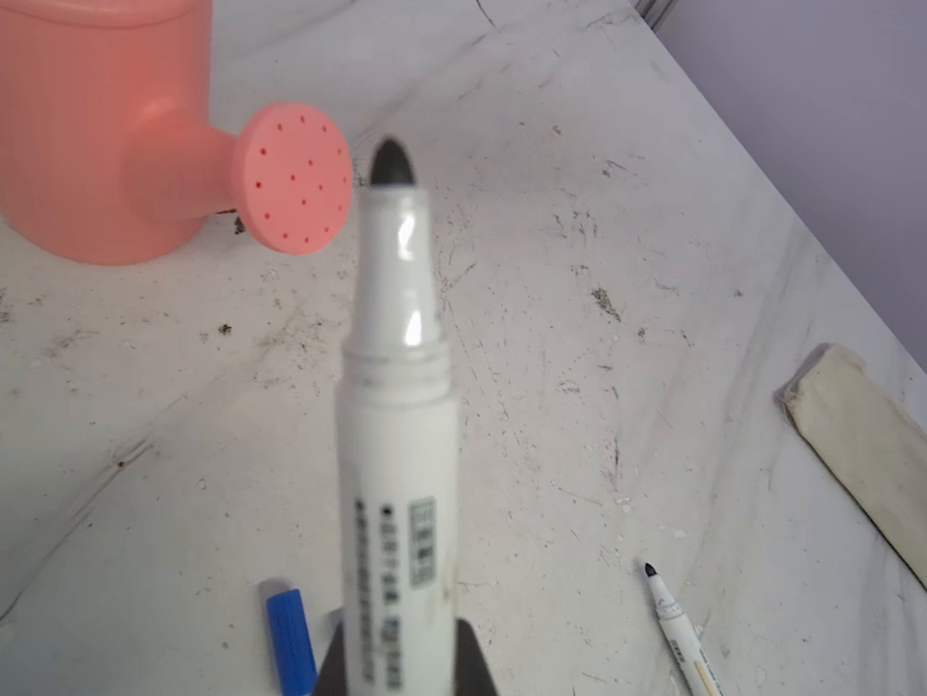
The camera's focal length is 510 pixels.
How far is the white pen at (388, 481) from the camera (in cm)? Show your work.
Real span: about 1.2 cm
Endpoints: (339, 483), (456, 479)
Span in the image = sqrt((456 - 339)^2 + (483 - 479)^2) = 117 px
Distance from the camera = focal length * real span / span in the image = 510 * 1.2 / 117 = 5.2 cm
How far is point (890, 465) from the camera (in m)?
0.384
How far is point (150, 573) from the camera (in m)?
0.196
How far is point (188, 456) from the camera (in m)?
0.220
